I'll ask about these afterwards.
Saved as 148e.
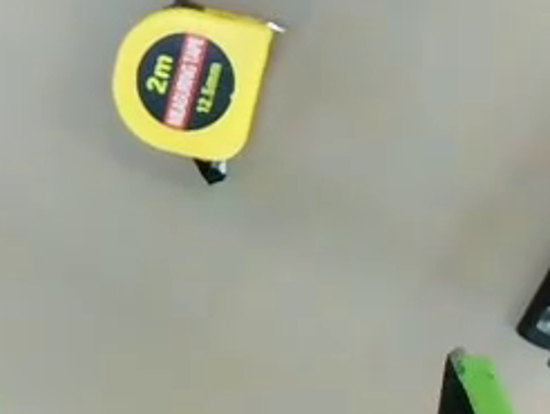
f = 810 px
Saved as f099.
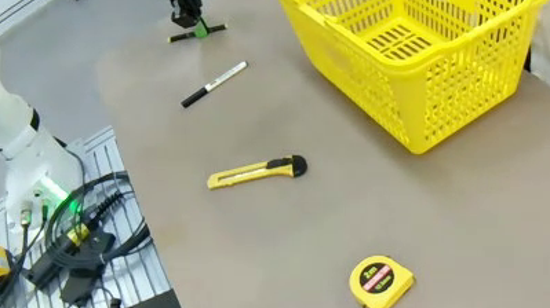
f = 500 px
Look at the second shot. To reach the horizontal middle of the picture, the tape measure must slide left.
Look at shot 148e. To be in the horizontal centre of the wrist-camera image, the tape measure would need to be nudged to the right.
